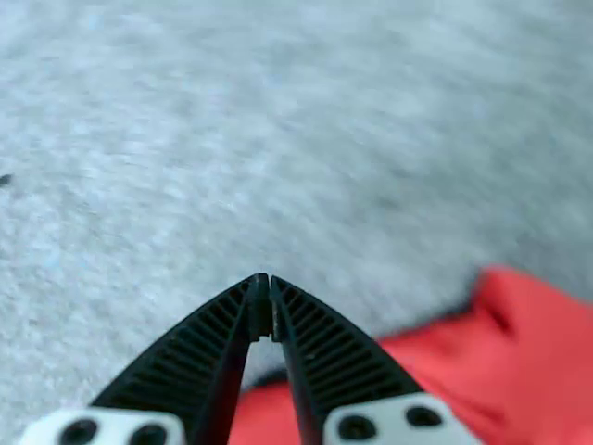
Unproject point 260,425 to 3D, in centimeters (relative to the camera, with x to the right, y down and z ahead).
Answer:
(-1.3, 10.9, 22.1)

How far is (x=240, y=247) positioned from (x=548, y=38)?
0.446 feet

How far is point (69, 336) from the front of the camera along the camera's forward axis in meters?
0.203

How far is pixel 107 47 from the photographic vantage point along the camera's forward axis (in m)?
0.144

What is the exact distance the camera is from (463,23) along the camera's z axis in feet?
0.463

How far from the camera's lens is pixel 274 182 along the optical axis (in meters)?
0.166

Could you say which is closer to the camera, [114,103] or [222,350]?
[222,350]

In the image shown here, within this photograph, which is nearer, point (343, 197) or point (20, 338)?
point (343, 197)

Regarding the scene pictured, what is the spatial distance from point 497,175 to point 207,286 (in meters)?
0.129

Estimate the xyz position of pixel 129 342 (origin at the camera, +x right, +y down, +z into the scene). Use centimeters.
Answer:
(-7.6, 6.0, 20.4)

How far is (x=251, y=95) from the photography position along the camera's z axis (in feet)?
0.495

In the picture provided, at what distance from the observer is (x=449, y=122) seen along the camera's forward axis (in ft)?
0.511

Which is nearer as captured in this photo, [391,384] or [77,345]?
[391,384]

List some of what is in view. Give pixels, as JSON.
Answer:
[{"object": "red shirt", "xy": [500, 370]}]

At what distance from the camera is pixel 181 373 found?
90mm

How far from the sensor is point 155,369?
91 mm

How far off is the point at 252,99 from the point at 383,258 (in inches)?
3.38

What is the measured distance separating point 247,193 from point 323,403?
0.100 meters
